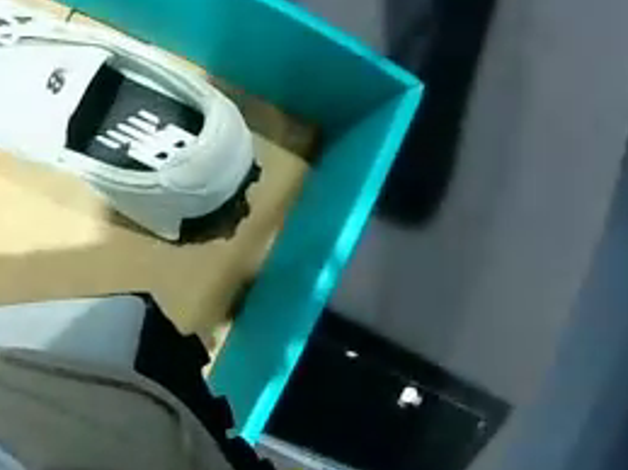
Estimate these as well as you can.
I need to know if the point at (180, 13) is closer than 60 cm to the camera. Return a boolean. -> true
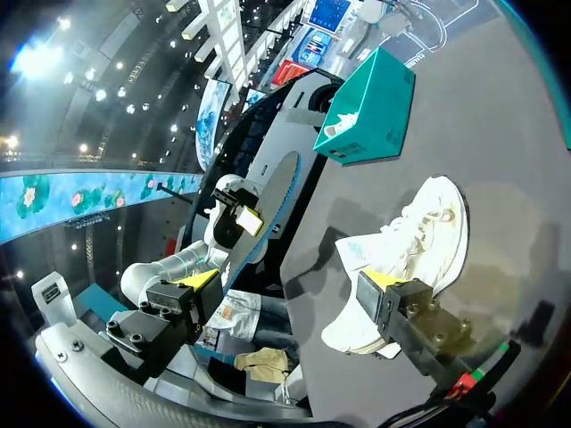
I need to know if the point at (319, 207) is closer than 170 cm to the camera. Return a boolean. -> true
